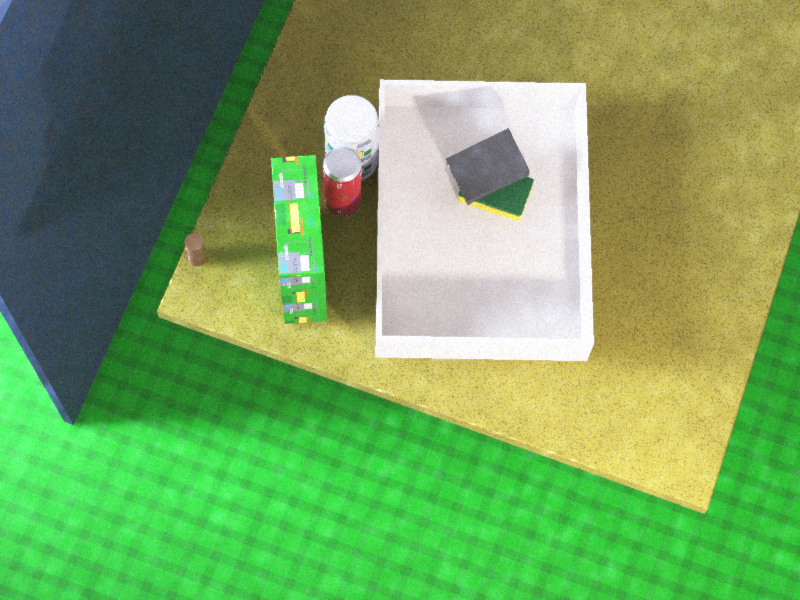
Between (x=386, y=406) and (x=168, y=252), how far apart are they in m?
0.543

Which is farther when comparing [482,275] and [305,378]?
[305,378]

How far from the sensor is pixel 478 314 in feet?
8.139

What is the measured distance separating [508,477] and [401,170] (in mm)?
981

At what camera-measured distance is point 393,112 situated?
258.5 cm

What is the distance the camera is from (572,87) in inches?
99.46

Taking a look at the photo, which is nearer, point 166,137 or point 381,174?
point 381,174

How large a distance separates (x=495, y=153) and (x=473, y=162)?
0.111 ft

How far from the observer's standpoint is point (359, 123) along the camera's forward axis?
242.5 centimetres

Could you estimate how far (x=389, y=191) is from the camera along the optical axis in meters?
2.542

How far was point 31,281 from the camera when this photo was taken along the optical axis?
2.793 meters

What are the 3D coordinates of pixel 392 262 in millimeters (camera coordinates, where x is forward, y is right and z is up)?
(2504, -11, 54)

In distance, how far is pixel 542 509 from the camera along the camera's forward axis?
3.331 metres

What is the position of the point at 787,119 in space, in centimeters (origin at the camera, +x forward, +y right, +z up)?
(260.1, 58.1, 27.1)

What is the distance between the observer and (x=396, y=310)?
2.480 m

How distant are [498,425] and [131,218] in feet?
3.592
